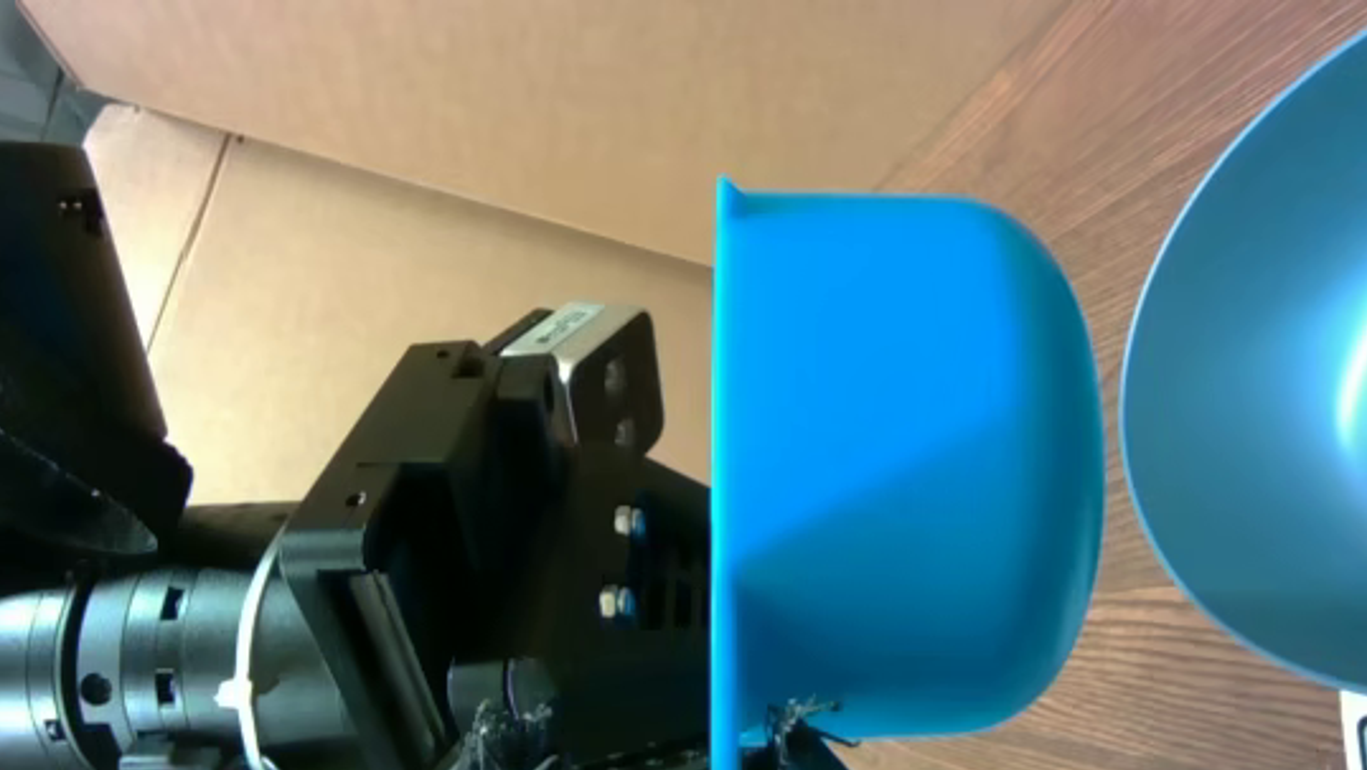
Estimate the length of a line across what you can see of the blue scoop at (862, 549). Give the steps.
Real size ≈ 4.3 cm
Edge pixels: (711, 547), (1095, 553)
Apparent size = √((1095 − 711)² + (553 − 547)²) = 384 px
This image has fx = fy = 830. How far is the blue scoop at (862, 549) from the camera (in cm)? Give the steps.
Distance = focal length × real size ÷ apparent size = 830 × 4.3 ÷ 384 = 9.3 cm
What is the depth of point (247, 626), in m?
0.137
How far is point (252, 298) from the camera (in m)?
0.768
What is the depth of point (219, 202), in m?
0.766
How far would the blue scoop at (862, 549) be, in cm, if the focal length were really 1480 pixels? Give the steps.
Distance = focal length × real size ÷ apparent size = 1480 × 4.3 ÷ 384 = 16.6 cm
